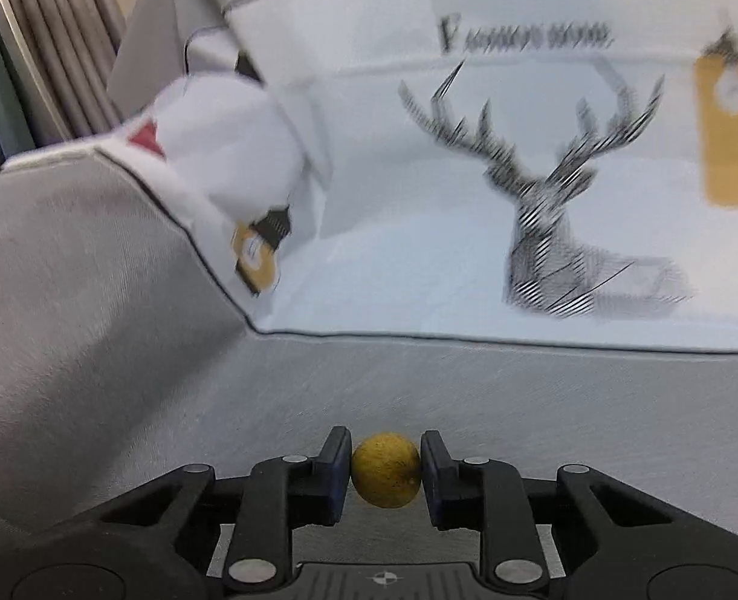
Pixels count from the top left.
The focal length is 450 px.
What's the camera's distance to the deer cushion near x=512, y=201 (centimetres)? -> I'd say 31.9 centimetres.
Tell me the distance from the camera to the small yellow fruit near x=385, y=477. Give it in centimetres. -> The depth is 12.2 centimetres.
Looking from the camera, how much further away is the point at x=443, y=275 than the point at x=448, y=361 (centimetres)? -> 5.7 centimetres behind.
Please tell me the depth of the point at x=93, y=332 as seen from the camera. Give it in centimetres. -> That's 21.1 centimetres.
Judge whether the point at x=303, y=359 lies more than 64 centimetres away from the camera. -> No.
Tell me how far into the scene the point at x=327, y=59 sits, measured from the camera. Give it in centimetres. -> It's about 31.8 centimetres away.
